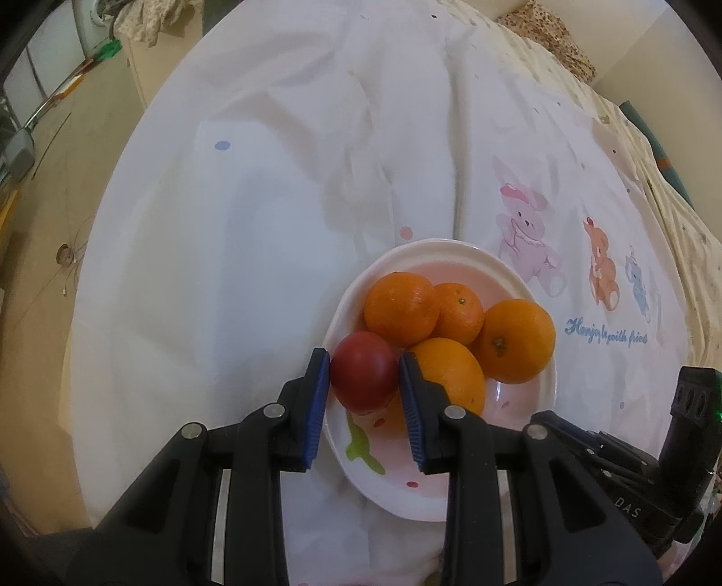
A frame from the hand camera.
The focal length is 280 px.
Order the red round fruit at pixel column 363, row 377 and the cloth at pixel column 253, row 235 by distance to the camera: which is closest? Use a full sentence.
When the red round fruit at pixel column 363, row 377 and the cloth at pixel column 253, row 235 are compared by distance to the camera, the closer is the red round fruit.

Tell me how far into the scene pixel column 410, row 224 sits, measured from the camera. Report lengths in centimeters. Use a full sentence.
From the lens, pixel column 410, row 224 is about 20.3 cm away.

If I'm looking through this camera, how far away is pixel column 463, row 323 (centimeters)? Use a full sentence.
Measured from the camera, pixel column 463, row 323 is 16.7 cm away.

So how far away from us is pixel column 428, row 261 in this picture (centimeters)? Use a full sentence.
Measured from the camera, pixel column 428, row 261 is 18.9 cm away.

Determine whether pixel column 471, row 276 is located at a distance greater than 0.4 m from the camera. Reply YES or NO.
NO

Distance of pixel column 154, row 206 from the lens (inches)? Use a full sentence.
The camera is separated from pixel column 154, row 206 by 5.3 in.

